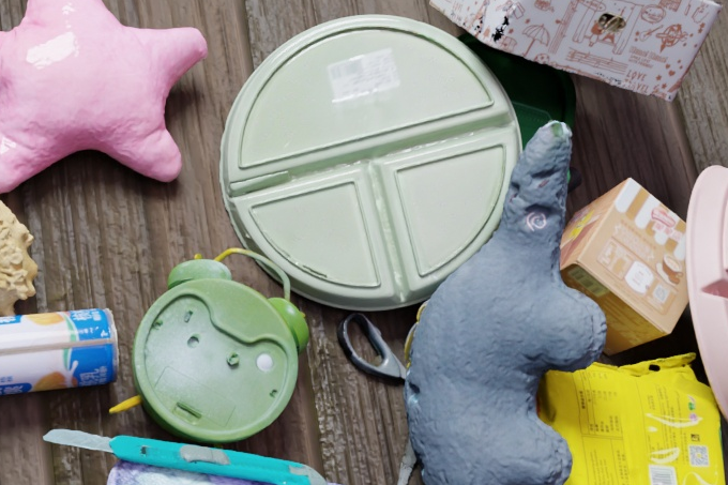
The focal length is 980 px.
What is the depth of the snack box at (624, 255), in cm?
79.3
